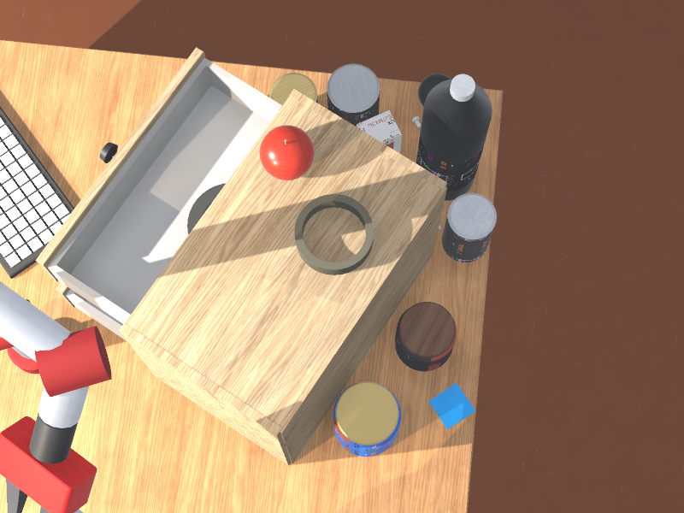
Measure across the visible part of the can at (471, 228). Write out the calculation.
Real span ≈ 6.3 cm
Edges: (446, 220), (491, 235)
Span in the image = √((491 − 446)² + (235 − 220)²) = 47 px
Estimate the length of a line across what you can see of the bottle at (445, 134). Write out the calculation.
Real span ≈ 8.4 cm
Edges: (421, 128), (483, 144)
Span in the image = √((483 − 421)² + (144 − 128)²) = 64 px
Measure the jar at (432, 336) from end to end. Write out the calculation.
Real span ≈ 8.2 cm
Edges: (395, 336), (456, 336)
Span in the image = 456 − 395 = 61 px
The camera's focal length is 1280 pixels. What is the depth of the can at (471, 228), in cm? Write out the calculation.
Distance from the camera = focal length × real span ÷ span in the image = 1280 × 6.3 ÷ 47 = 171.6 cm
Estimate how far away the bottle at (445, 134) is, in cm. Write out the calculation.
Distance from the camera = focal length × real span ÷ span in the image = 1280 × 8.4 ÷ 64 = 168.0 cm
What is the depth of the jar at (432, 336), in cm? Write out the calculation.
Distance from the camera = focal length × real span ÷ span in the image = 1280 × 8.2 ÷ 61 = 172.1 cm
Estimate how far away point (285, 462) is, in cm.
174.1
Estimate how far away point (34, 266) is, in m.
1.829
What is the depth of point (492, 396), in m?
2.669
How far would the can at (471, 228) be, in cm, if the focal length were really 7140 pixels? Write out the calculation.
Distance from the camera = focal length × real span ÷ span in the image = 7140 × 6.3 ÷ 47 = 957.1 cm
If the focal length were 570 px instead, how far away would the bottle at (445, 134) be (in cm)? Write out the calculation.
Distance from the camera = focal length × real span ÷ span in the image = 570 × 8.4 ÷ 64 = 74.8 cm
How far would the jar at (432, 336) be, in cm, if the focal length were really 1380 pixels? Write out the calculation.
Distance from the camera = focal length × real span ÷ span in the image = 1380 × 8.2 ÷ 61 = 185.5 cm
